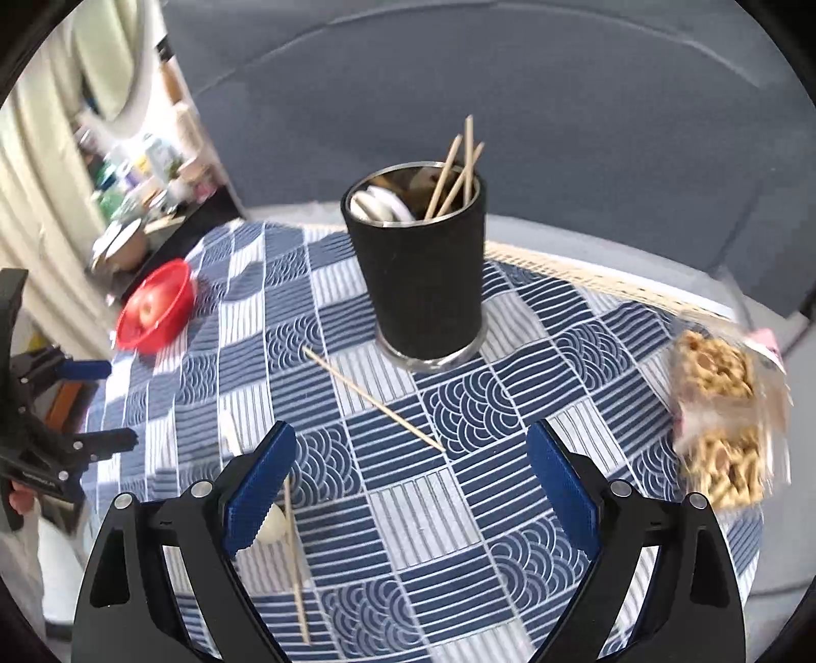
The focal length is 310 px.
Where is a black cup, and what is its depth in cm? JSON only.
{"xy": [421, 268], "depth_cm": 20.6}
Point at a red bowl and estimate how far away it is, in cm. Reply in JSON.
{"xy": [174, 275], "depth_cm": 41.8}
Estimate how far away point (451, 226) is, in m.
0.185
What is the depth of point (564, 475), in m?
0.079
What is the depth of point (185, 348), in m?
0.371
